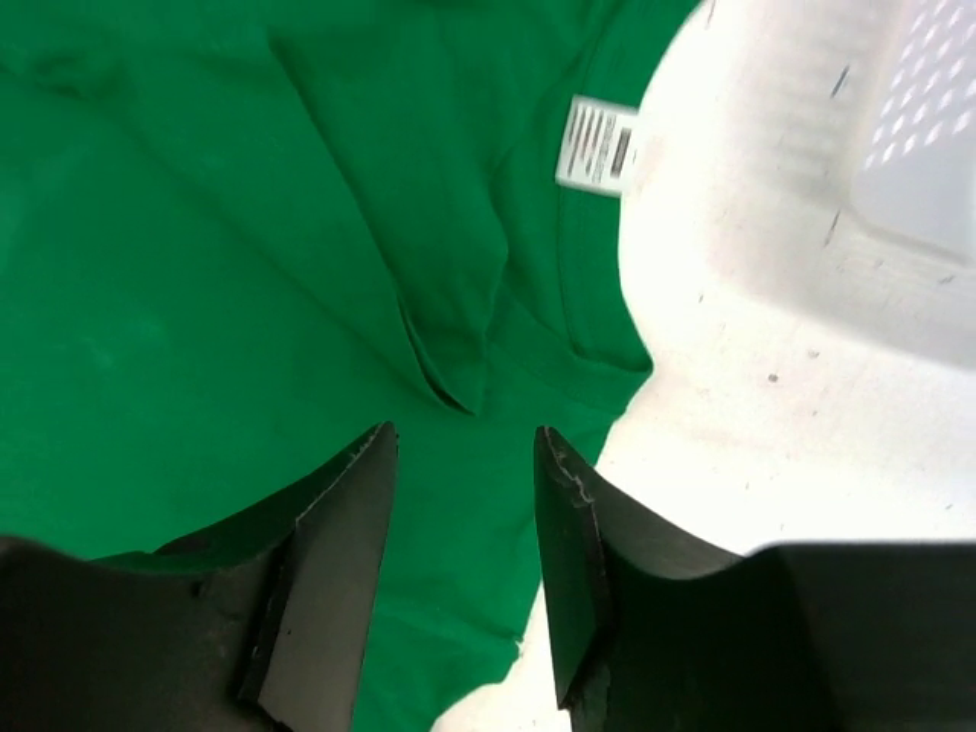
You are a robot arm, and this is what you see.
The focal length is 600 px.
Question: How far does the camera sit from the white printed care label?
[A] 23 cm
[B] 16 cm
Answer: A

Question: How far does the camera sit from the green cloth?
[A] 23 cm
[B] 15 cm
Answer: A

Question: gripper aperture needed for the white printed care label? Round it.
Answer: 3 cm.

